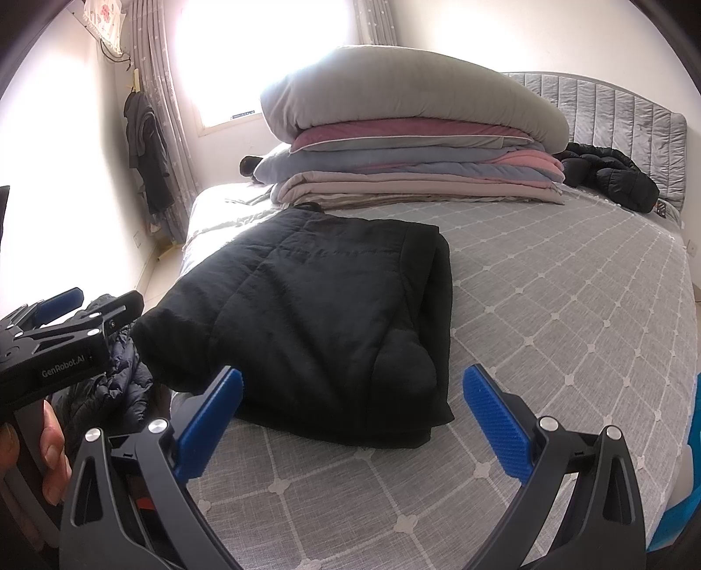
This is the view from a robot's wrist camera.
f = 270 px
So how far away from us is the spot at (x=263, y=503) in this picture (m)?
approximately 0.160 m

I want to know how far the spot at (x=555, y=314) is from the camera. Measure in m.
approximately 0.280 m

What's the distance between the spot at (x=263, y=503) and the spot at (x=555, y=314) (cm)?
approximately 38.2 cm

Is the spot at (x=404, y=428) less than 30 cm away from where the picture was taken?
yep

